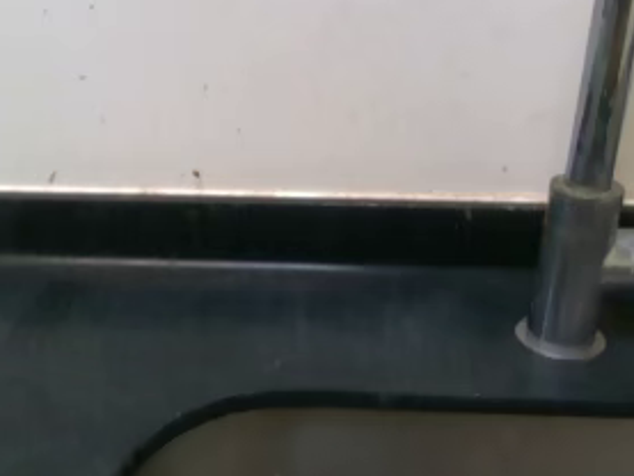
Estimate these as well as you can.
Prompt: how far is it the surface at (x=360, y=454) to the surface at (x=328, y=165)
(Unit: millimetres)
Response: Approximately 215 millimeters.

Prompt: Depth estimate for the surface at (x=406, y=78), please. (Unit: millimetres)
Response: Approximately 509 millimeters.

Prompt: From where the camera stands, is the surface at (x=252, y=90) or the surface at (x=218, y=399) closer?
Response: The surface at (x=218, y=399).

